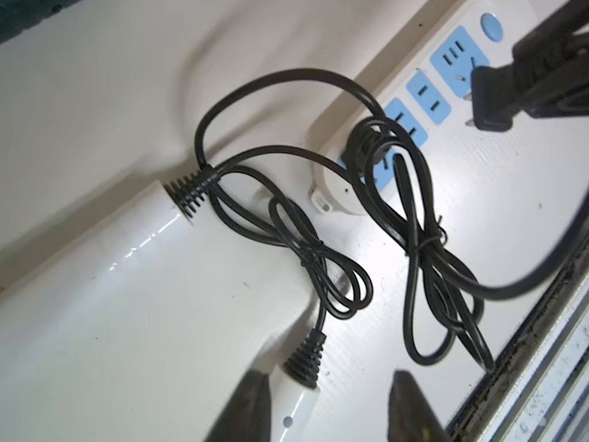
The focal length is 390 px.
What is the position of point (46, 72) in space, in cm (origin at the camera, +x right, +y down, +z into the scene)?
(-13.9, -8.0, 22.3)

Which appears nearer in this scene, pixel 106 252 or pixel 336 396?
pixel 106 252

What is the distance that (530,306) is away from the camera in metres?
0.30

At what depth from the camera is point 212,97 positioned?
238 millimetres

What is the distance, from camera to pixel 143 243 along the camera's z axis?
217 mm

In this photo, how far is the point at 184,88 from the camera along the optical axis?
23.5 centimetres

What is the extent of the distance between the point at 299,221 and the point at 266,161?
0.137ft

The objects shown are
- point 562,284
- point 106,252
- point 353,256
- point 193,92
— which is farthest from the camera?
point 562,284

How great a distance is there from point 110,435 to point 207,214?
135 mm

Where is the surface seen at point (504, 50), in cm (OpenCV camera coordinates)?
(14.3, -10.9, 24.0)

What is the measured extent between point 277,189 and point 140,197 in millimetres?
77

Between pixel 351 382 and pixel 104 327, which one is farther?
pixel 351 382

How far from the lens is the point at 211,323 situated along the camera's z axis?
0.845ft

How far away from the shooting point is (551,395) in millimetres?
312

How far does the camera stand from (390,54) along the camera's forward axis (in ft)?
0.83

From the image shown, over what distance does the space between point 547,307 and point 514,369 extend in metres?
0.05

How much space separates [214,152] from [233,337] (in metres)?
0.11

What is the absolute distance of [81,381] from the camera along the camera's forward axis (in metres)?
0.25

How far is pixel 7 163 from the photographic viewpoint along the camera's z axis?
0.23 metres

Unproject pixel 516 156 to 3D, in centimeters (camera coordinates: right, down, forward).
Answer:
(17.4, -4.8, 28.3)

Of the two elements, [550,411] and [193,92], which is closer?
[193,92]

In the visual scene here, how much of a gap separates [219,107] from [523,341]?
28.7cm

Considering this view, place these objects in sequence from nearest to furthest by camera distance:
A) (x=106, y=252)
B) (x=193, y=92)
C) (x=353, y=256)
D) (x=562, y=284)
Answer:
1. (x=106, y=252)
2. (x=193, y=92)
3. (x=353, y=256)
4. (x=562, y=284)
